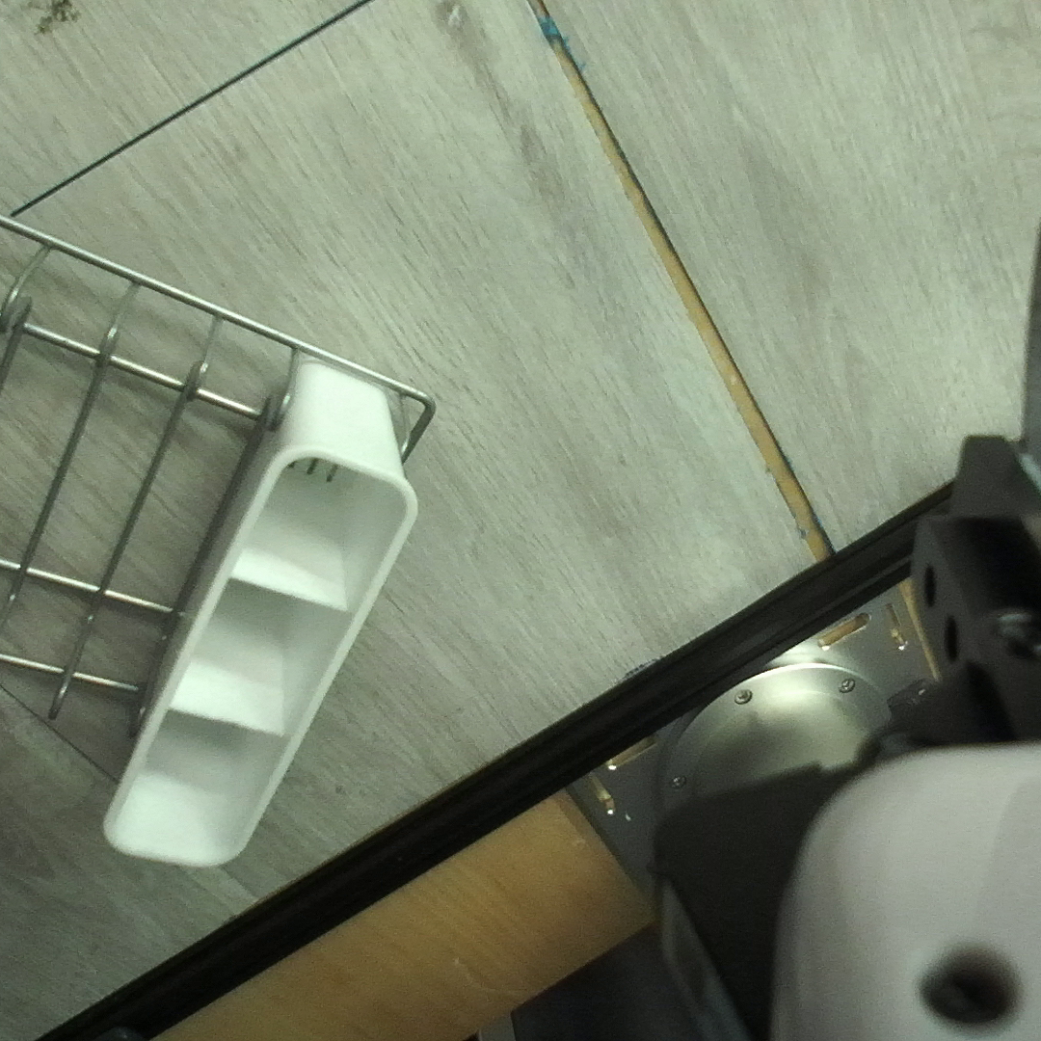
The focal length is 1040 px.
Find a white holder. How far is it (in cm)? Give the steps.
Location: (359, 414)
Edges: (148, 858), (382, 387)
Span in pixels = √((382 - 148)² + (858 - 387)²) = 526 px
True span ≈ 17.4 cm
Depth = focal length × true span / span in pixels = 1040 × 17.4 / 526 = 34.4 cm
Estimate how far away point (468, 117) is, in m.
0.361
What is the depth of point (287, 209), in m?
0.358
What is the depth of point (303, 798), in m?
0.470
